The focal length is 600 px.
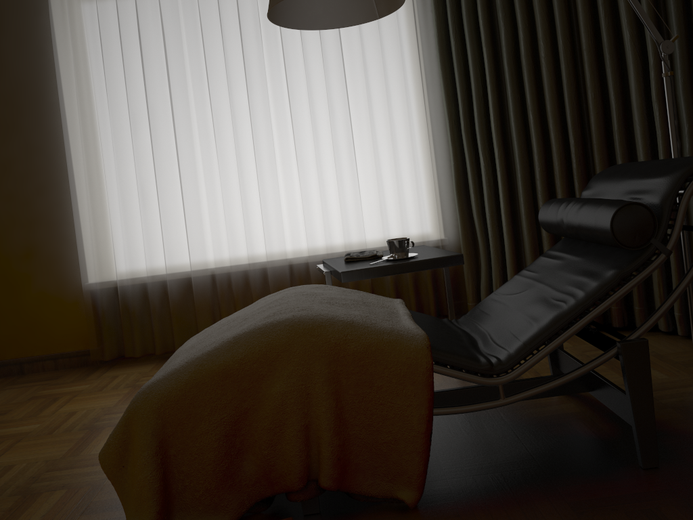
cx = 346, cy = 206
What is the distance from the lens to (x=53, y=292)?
3.44 metres

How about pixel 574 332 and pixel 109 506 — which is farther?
pixel 109 506

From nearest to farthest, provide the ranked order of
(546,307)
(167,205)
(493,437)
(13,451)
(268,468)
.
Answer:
(268,468) → (546,307) → (493,437) → (13,451) → (167,205)

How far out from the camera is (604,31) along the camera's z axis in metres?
2.71

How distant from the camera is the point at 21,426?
2540mm

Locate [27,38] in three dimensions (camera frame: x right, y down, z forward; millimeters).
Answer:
(-1820, -953, 3409)

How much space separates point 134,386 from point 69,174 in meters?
1.25

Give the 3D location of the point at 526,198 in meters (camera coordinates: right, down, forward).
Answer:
(0.90, -0.04, 2.99)

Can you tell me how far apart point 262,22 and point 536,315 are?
93.4 inches

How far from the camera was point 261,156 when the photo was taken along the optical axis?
3359 mm

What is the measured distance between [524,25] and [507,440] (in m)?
1.97

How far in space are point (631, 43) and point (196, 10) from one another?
88.4 inches

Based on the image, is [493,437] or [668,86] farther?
[668,86]

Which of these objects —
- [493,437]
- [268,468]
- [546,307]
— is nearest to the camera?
[268,468]

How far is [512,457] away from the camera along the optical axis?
5.66ft

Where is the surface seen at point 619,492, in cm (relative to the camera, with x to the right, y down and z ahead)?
(67, 71, 148)

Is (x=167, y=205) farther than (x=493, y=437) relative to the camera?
Yes

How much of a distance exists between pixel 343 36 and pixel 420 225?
1160 millimetres

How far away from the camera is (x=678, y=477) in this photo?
4.96 feet

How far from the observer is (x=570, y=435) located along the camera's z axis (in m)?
1.82

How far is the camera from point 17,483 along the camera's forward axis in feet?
6.47

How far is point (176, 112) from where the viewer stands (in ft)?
10.9

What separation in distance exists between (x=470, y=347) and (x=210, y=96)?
7.27 feet
